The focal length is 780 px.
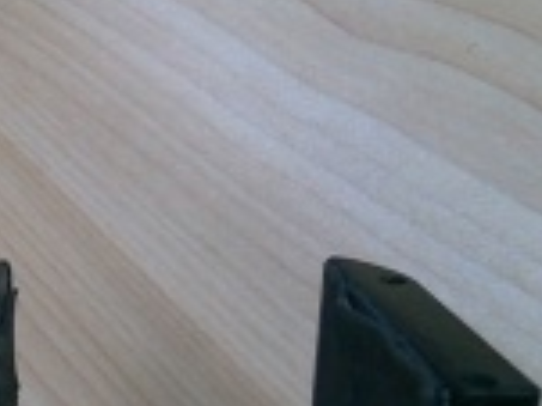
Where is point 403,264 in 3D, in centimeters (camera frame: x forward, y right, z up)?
(15.6, 2.4, -1.2)

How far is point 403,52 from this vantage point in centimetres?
17.7

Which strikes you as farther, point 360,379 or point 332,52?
point 332,52

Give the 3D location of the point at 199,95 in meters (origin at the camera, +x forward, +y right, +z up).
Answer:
(0.176, -0.016, 0.024)

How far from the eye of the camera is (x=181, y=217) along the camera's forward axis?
0.533 feet

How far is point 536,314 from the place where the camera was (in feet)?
0.495

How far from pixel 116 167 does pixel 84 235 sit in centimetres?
1.7

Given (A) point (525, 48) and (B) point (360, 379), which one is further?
(A) point (525, 48)

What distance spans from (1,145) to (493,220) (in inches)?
4.11

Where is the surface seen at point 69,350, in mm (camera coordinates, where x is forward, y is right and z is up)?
(150, -40, -29)

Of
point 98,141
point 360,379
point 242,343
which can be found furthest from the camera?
point 98,141

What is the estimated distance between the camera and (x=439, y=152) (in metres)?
0.166

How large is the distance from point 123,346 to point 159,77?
0.207 ft

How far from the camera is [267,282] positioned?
155mm

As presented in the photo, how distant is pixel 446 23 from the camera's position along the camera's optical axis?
0.180 m

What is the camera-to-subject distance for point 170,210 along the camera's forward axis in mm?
163

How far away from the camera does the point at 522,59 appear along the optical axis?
17.5 cm

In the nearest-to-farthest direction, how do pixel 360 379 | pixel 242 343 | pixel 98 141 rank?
pixel 360 379 < pixel 242 343 < pixel 98 141

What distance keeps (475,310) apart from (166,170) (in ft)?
0.218

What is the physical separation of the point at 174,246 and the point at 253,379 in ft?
0.104

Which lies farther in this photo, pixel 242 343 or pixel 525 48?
pixel 525 48

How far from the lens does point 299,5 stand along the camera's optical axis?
0.184 metres

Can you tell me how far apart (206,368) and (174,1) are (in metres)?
0.089
